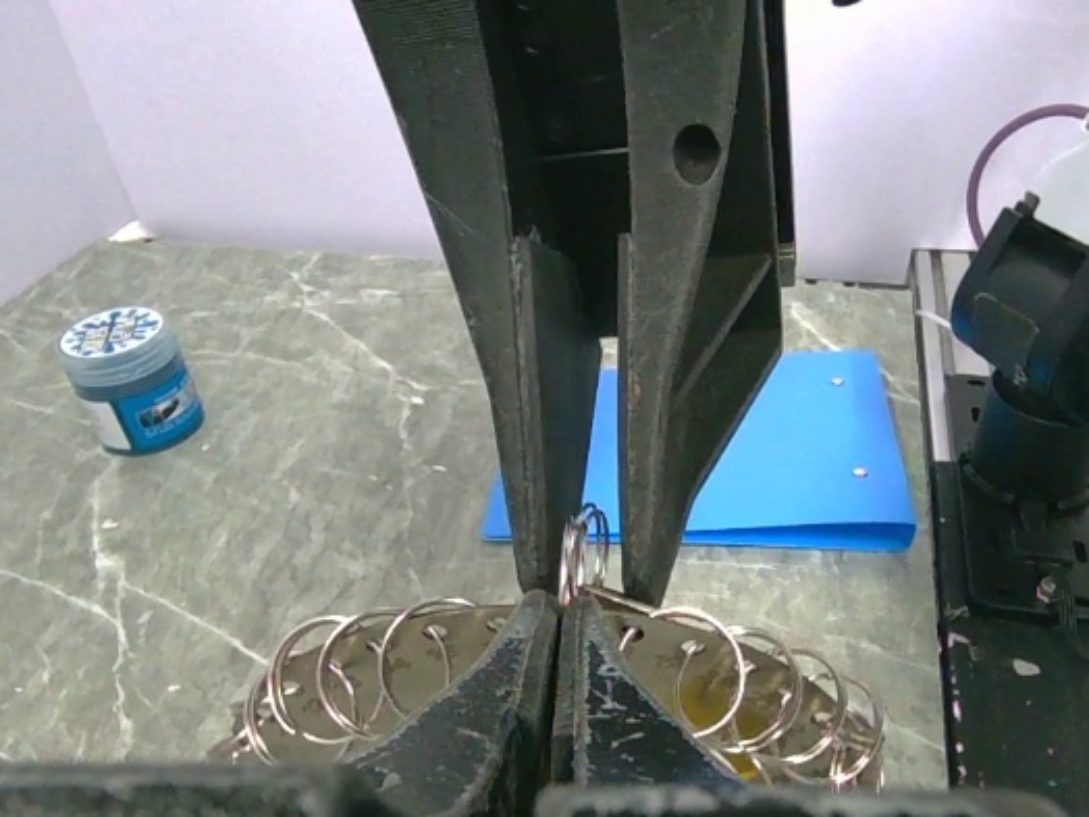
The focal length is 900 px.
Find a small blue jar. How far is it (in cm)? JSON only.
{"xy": [123, 364], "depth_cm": 51.6}
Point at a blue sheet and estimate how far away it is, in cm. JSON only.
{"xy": [784, 497], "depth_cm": 47.6}
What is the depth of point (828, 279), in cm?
74.6
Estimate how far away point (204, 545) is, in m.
0.490
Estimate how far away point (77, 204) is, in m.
0.777
